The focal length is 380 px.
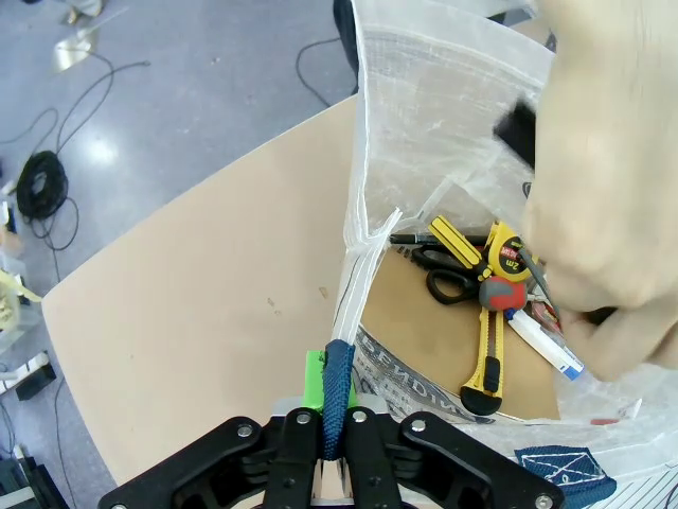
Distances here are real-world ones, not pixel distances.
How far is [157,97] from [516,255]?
166.2 cm

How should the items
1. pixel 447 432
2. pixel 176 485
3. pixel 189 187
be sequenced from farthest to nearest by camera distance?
1. pixel 189 187
2. pixel 447 432
3. pixel 176 485

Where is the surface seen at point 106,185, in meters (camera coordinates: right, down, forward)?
(-0.993, -0.319, 1.434)

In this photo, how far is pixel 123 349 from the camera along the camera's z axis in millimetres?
412

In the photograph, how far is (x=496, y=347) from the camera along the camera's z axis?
32.3 centimetres

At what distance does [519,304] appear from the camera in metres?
0.325

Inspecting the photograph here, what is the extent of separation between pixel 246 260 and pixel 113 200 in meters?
1.328

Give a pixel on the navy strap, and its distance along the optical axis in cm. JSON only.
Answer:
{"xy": [339, 371], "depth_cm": 12.1}

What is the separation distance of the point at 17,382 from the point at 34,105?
151.2 cm

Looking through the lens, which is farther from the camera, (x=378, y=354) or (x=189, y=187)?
(x=189, y=187)

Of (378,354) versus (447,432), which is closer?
(447,432)

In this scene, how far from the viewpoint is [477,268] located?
13.07 inches

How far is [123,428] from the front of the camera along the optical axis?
39.7cm

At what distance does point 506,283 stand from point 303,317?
0.679 ft

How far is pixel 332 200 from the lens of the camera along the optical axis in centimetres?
41.7

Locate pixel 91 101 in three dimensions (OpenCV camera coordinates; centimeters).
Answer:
(-122.0, -78.4, 152.8)

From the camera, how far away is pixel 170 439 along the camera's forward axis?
15.38 inches

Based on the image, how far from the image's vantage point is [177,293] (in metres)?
0.416
